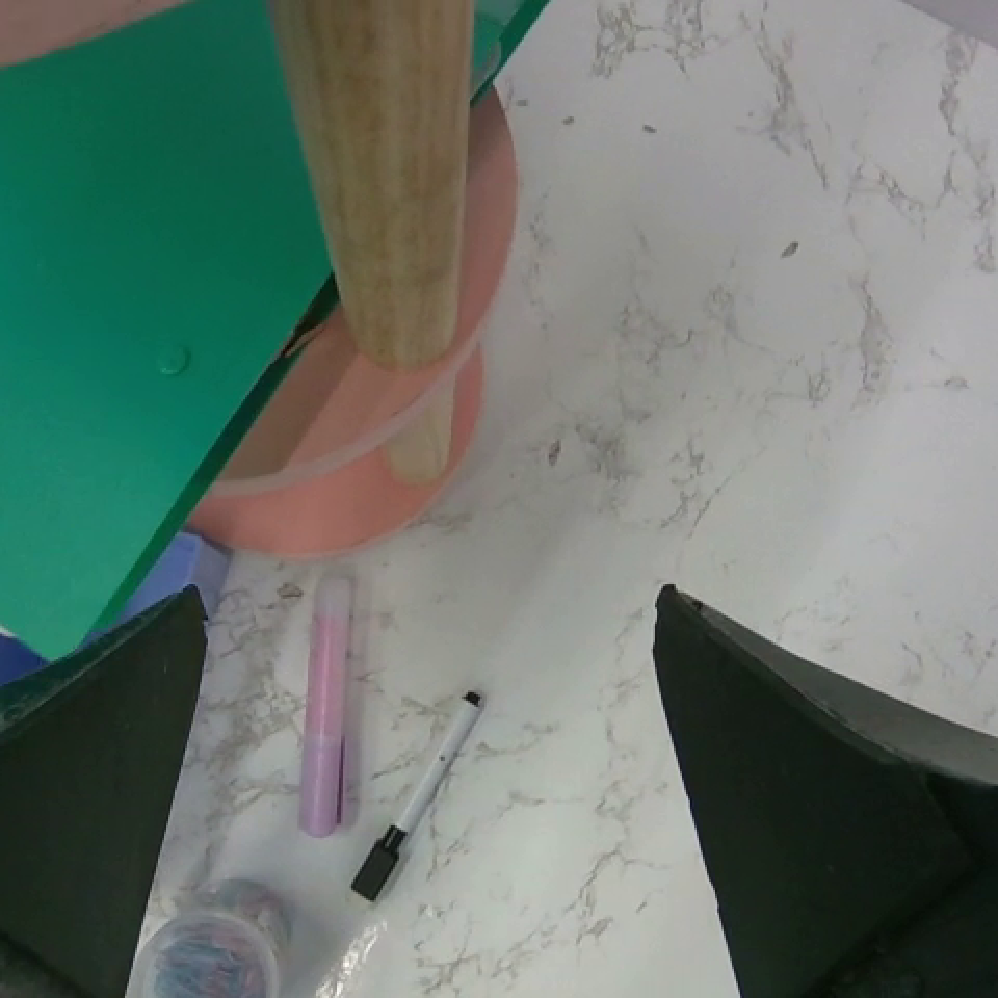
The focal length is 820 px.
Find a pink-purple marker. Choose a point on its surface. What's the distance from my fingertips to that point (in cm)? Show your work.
Where the fingertips would meet: pixel (426, 614), depth ≈ 14.9 cm
Pink-purple marker: pixel (327, 670), depth ≈ 38.2 cm
Forward = object depth - fingertip depth = 38.2 - 14.9 = 23.3 cm
Right of the fingertips ≈ -5.0 cm
Down from the fingertips ≈ 5.9 cm
Total distance = √(forward² + right² + down²) = √(23.3² + (-5.0)² + 5.9²) = 24.5 cm
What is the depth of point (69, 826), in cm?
9.5
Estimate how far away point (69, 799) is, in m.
0.095
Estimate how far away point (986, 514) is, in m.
0.414
